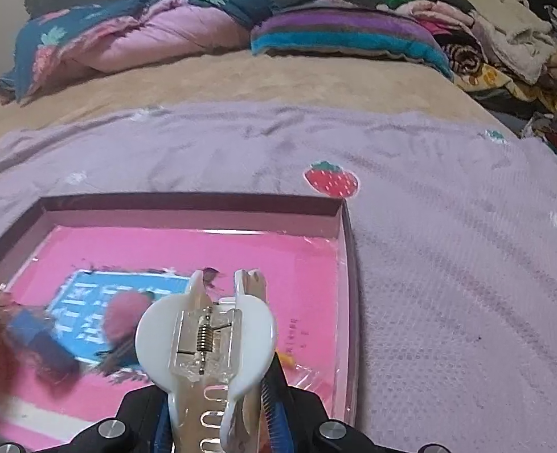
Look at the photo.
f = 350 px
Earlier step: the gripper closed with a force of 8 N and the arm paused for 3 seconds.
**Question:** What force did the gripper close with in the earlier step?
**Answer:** 8 N

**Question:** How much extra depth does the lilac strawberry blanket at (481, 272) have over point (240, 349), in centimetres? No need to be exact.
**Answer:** 15 centimetres

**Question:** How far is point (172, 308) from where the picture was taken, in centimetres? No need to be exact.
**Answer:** 10 centimetres

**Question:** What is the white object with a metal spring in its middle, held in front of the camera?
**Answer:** It is a white hair claw clip.

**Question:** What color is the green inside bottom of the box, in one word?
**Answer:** Pink

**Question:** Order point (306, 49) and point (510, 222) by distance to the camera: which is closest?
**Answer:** Point (510, 222)

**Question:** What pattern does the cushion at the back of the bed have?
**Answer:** It has purple and blue stripes.

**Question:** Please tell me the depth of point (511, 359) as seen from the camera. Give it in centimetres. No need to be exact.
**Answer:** 18 centimetres

